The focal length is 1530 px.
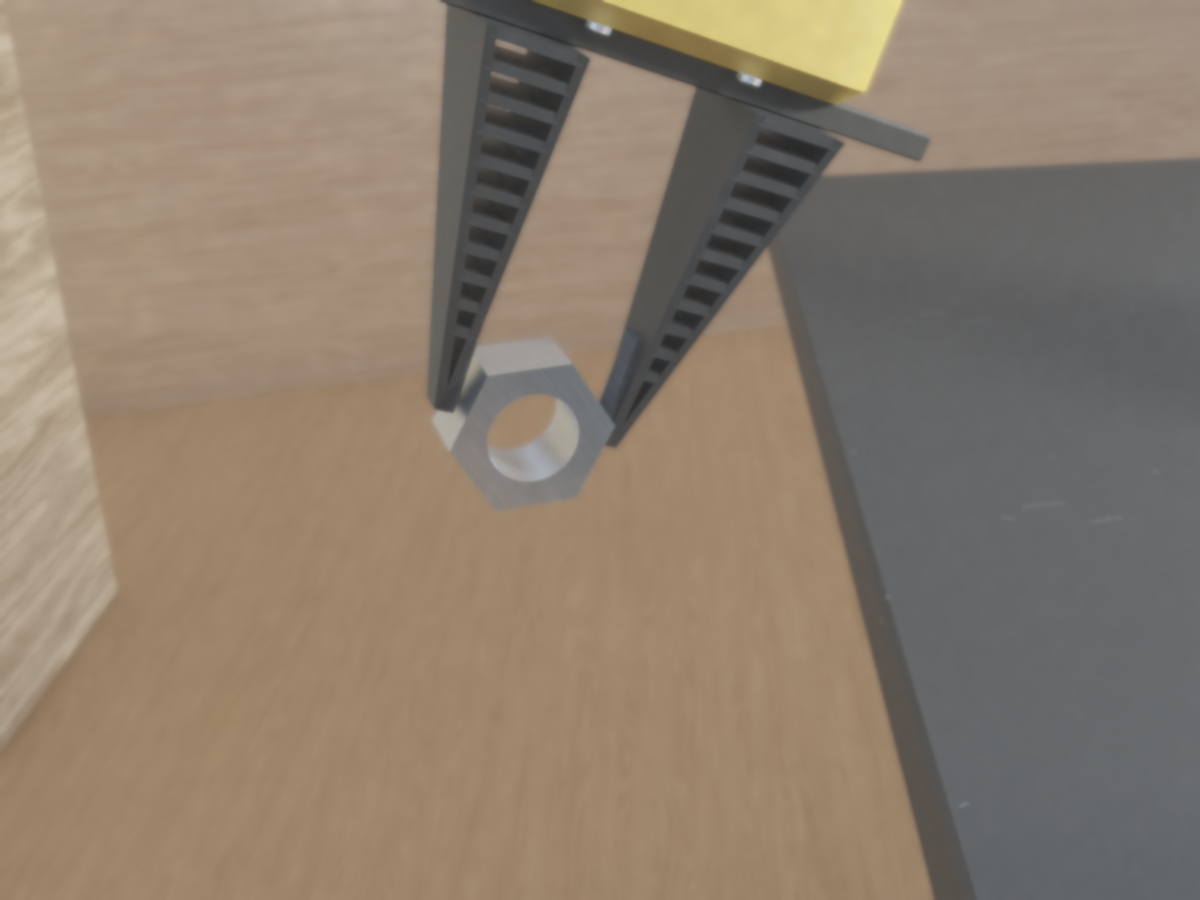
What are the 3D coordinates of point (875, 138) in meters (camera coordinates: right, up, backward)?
(0.059, 0.067, -0.327)

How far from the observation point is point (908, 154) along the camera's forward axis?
1.088 feet

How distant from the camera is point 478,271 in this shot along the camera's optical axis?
1.017 ft

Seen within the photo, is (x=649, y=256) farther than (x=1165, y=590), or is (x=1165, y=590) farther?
(x=1165, y=590)

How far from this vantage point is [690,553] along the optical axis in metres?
1.971

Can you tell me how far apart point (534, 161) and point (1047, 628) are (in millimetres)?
197

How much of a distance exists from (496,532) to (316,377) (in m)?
0.746

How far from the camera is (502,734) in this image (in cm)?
159.3

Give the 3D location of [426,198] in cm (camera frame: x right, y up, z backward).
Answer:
(-29.7, 43.0, -261.4)

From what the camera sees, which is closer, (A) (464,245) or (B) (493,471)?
(A) (464,245)

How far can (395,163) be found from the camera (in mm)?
2581

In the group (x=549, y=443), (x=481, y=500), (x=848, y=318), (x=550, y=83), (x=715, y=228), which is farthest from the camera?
(x=481, y=500)

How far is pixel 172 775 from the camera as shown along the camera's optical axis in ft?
5.104

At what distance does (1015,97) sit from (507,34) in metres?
2.719

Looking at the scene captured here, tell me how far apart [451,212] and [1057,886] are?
0.182 metres

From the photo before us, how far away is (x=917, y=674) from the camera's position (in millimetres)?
386

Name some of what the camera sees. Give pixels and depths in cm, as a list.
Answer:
- nut (547, 456): 33.9 cm

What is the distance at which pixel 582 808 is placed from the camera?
1463 millimetres
